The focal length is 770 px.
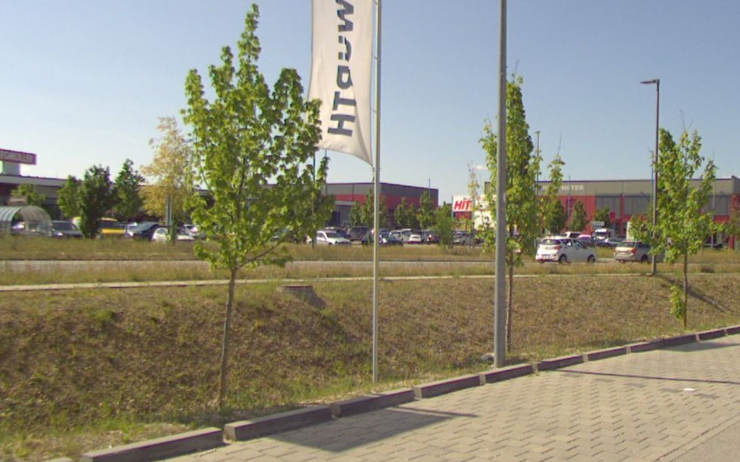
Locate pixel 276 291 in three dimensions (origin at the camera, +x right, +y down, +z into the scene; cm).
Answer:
(-187, 117, 1571)

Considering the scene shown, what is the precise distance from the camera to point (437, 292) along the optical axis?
1939 centimetres

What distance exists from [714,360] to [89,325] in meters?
9.30

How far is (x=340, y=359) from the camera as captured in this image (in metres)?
14.6

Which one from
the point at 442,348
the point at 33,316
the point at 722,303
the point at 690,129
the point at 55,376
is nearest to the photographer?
the point at 55,376

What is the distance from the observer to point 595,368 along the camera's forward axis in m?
9.08

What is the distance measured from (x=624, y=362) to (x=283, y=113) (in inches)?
233

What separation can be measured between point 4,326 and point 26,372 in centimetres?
94

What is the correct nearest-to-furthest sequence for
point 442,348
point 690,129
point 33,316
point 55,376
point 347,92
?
point 55,376, point 33,316, point 347,92, point 442,348, point 690,129

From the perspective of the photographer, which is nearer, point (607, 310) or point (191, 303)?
point (191, 303)

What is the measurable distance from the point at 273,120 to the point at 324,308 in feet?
17.8

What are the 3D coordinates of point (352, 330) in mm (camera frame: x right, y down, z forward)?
(-340, 1921, 15641)

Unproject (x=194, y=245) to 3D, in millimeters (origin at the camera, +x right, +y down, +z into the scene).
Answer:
(-2357, 187, 10645)

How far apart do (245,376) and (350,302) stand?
13.1 feet

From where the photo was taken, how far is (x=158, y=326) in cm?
1316

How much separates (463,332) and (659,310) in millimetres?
9733

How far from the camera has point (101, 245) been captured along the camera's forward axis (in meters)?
39.8

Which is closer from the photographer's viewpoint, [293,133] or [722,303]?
[293,133]

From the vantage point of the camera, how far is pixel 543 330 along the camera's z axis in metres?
19.5

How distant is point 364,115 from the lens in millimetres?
14017

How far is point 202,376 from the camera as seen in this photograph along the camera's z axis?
12700 mm

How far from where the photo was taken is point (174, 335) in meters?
13.2

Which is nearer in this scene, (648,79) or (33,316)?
(33,316)
